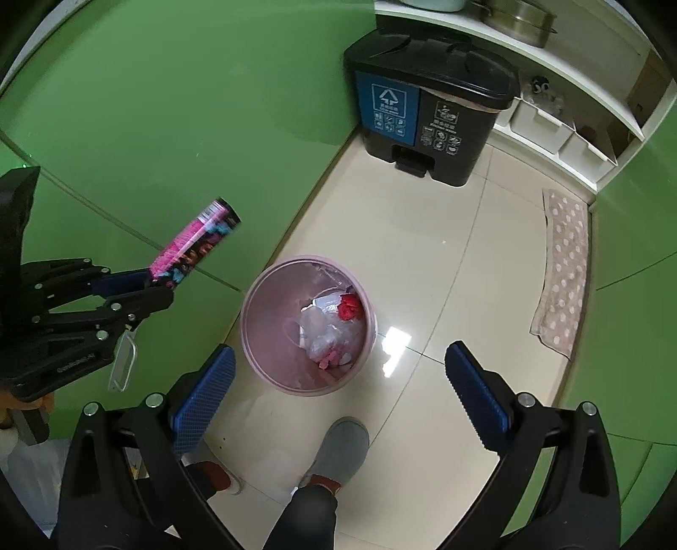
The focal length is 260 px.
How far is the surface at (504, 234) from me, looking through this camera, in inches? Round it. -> 26 in
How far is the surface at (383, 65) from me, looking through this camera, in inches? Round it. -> 17 in
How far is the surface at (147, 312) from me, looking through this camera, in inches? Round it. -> 6 in
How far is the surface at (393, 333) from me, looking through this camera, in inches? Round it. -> 25 in
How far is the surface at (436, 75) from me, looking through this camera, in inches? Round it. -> 16 in
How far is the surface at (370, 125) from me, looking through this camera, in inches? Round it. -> 26 in
